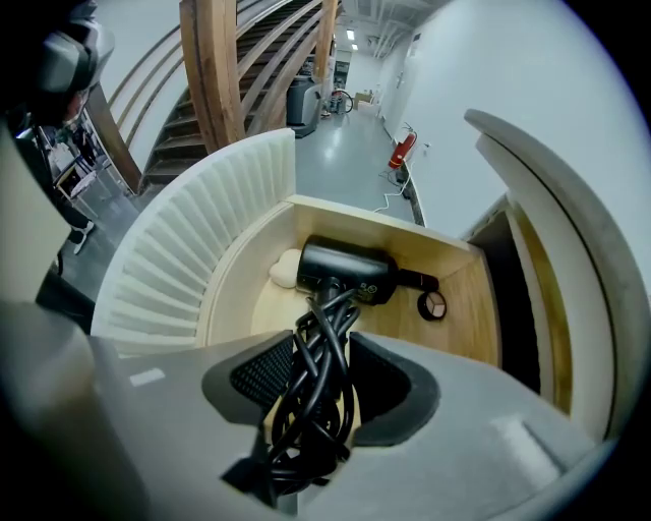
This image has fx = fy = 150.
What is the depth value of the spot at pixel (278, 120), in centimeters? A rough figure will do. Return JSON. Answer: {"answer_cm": 118}
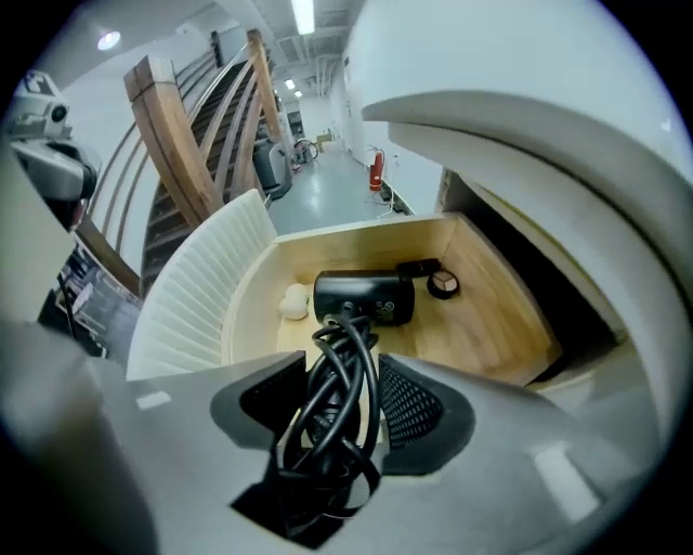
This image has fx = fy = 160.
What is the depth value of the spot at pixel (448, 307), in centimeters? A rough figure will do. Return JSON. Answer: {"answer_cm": 23}
